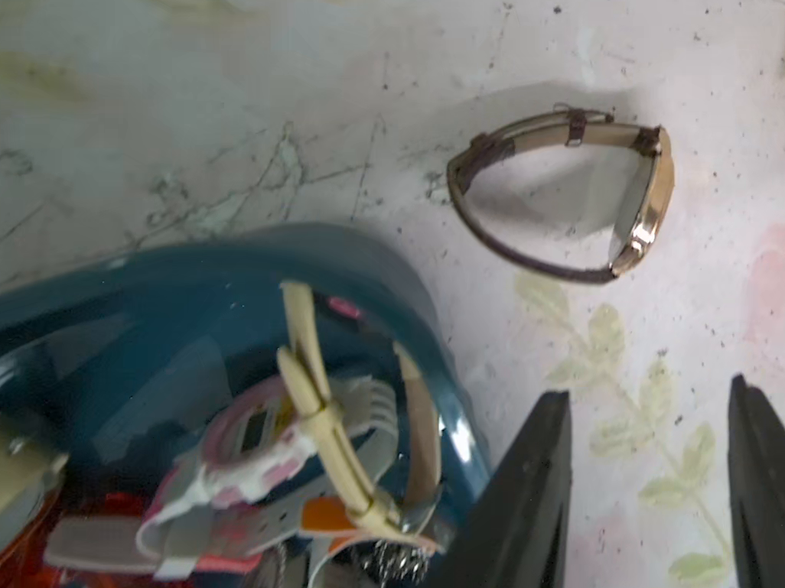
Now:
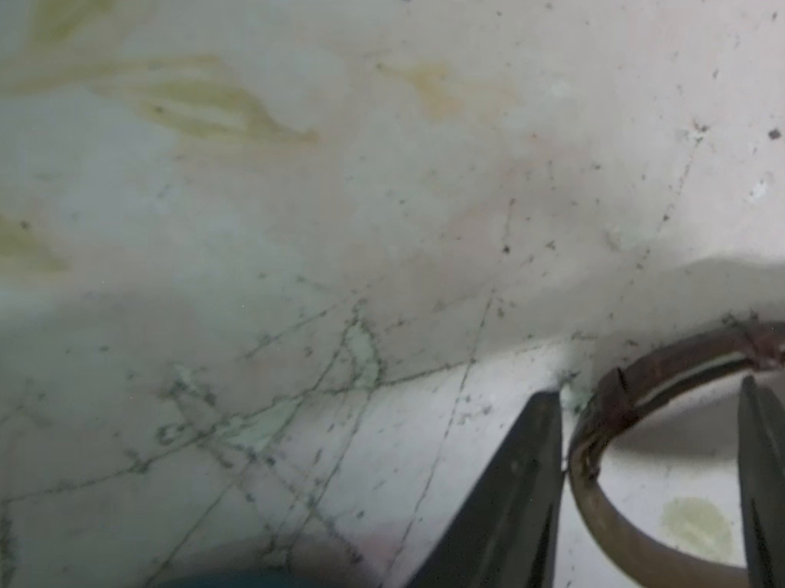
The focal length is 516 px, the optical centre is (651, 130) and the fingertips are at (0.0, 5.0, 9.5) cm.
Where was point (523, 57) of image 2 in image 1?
out of view
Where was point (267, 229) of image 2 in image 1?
[223, 73]
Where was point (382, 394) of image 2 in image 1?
[305, 189]
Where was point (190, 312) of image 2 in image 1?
[172, 131]
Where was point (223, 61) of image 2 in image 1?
out of view
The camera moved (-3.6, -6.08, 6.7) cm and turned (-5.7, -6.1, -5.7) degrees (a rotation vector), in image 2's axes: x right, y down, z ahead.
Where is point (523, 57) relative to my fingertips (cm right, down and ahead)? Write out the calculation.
In image 1: out of view, so can't triangulate
Depth by eye ~ 10.0 cm
Right of the camera = (x - centre x) * depth / focal length = (523 - 651) * 10.0 / 516 = -2.5 cm
Down from the camera = (y - centre y) * depth / focal length = (57 - 130) * 10.0 / 516 = -1.4 cm
Offset = (right, down, depth) - fingertips = (-2.5, -1.4, 10.0) - (0.0, 5.0, 9.5) = (-2.5, -6.4, 0.5) cm
Is that point where the fingertips would close? no
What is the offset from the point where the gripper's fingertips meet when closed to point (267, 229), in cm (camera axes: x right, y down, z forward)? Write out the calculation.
In image 1: (223, 73)
Lens distortion: small
Without the rotation = (223, 73) rotated by (5.7, 6.1, 5.7) degrees = (311, -11)
Disparity in y = -11 - 229 = -240 px
Pixels from centre = -11 - 130 = -141 px
Depth = (focal length * move down - pixels from centre * move ahead) / disparity = (516 * (-6.08) - (-141) * 6.7) / (-240) = (-3137.28 - (-944.7)) / (-240) = -2192.58 / (-240) = 9.1 cm
Right of the camera = (x - centre x) * depth / focal length = (267 - 651) * 9.1 / 516 = -6.8 cm
Down from the camera = (y - centre y) * depth / focal length = (229 - 130) * 9.1 / 516 = 1.7 cm
Offset = (right, down, depth) - fingertips = (-6.8, 1.7, 9.1) - (0.0, 5.0, 9.5) = (-6.8, -3.3, -0.4) cm
Is that point where the fingertips would close? no
